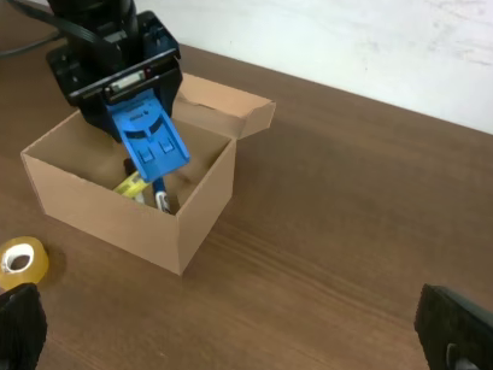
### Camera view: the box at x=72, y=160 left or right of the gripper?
For alignment with the box at x=72, y=160, the direction of travel is left.

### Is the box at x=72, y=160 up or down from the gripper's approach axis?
In the gripper's own frame, pointing straight at the box at x=72, y=160 requires the gripper to move down.

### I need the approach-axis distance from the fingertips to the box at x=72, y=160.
In the pointing direction, the distance still to close between the jaws and the box at x=72, y=160 is 369 mm.

